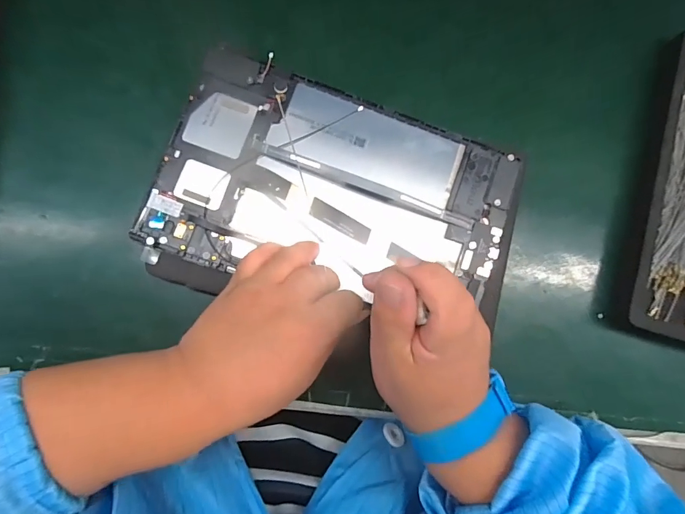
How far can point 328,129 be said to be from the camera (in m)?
0.291

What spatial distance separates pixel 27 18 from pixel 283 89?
198mm

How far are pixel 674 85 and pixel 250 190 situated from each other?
1.118ft

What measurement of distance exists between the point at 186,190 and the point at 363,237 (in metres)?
0.126

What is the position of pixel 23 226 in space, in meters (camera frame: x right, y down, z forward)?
(-0.225, -0.021, 0.286)

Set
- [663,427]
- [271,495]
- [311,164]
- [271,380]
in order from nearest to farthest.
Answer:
[271,380] → [271,495] → [311,164] → [663,427]

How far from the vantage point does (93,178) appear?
29.0cm

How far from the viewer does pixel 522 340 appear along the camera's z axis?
32.5 centimetres

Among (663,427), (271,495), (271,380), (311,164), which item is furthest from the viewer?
(663,427)

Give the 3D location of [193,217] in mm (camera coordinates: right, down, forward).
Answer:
(-100, -27, 273)

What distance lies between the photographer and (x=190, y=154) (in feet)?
0.920

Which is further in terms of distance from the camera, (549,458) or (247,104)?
(247,104)

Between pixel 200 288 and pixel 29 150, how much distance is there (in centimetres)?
15.3

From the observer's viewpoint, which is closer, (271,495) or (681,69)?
(271,495)

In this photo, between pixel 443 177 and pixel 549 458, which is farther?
pixel 443 177

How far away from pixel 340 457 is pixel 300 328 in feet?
0.396

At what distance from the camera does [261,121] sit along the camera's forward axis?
28.7 centimetres

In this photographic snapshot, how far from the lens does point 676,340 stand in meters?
0.308

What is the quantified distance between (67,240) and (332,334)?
208 millimetres

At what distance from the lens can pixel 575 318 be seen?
1.039 feet

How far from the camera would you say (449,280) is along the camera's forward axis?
0.627 feet

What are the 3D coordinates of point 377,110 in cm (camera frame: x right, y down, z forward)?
(2.6, -10.7, 29.6)

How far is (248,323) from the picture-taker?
0.219 m
